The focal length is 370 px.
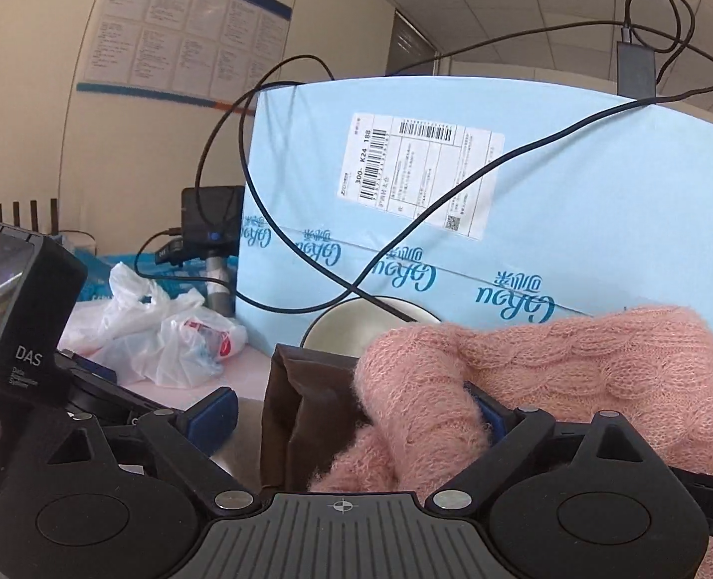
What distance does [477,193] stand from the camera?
231mm

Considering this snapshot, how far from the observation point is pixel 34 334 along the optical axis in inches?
4.50

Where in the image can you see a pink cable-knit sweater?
(543, 371)

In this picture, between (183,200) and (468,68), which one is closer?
(183,200)

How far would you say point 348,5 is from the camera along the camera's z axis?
2.16 metres

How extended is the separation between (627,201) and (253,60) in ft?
6.96

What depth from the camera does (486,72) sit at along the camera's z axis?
345.1 centimetres

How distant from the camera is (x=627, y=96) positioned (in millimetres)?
219

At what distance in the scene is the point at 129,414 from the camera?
150 mm

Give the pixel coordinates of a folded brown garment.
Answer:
(303,406)

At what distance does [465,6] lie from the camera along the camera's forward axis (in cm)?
232.7

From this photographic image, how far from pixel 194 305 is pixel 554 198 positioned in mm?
338

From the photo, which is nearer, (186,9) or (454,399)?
(454,399)

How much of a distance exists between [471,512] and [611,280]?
0.19m

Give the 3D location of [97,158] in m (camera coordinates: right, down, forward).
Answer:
(-1.096, -0.571, 1.237)

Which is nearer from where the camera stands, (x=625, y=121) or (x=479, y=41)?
(x=625, y=121)

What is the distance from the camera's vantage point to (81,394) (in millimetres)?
136

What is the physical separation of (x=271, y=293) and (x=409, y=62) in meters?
3.55

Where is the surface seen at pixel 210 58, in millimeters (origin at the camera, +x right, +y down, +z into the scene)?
(-729, -1184, 1517)
